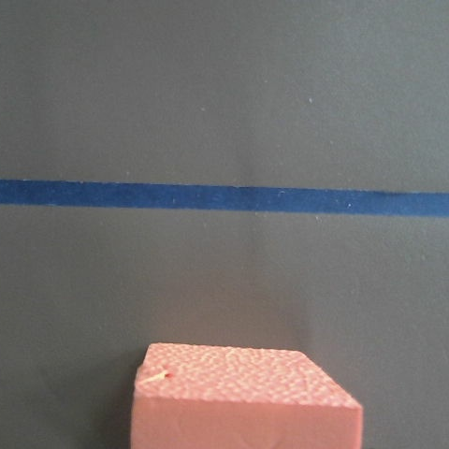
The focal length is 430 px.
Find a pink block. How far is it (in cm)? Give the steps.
Pixel: (202, 397)
Endpoints: (134, 396), (350, 396)
Apparent size = 350 - 134 = 216 px
Real size: about 6.2 cm
Distance from the camera = focal length * real size / apparent size = 430 * 6.2 / 216 = 12.3 cm
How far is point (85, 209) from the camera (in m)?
0.17
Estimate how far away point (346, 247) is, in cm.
17.5
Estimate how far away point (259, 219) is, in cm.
17.5
